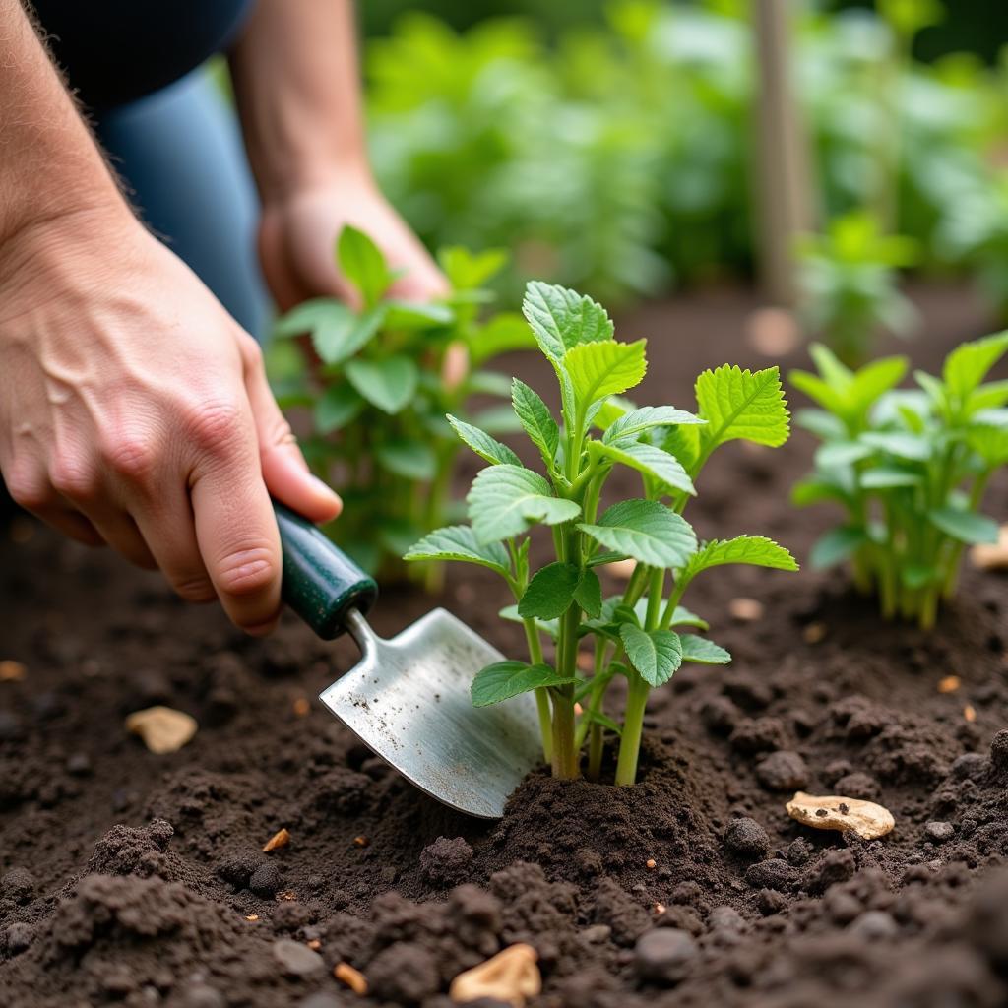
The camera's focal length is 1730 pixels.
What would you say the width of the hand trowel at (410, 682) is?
59mm

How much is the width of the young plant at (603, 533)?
127mm

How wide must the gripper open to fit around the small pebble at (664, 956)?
21mm

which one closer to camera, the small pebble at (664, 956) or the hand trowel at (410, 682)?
the small pebble

